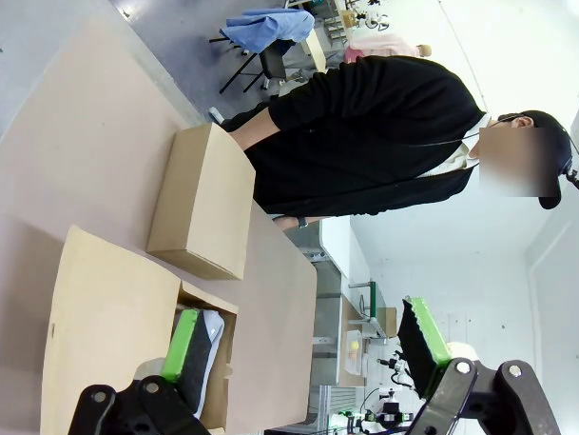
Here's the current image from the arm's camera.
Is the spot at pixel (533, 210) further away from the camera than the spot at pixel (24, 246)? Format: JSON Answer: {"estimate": true}
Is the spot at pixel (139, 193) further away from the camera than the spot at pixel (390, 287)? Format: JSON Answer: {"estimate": false}
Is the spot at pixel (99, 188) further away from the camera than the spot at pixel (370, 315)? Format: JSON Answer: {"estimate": false}
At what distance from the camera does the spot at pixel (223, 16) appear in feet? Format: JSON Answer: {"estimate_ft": 8.5}
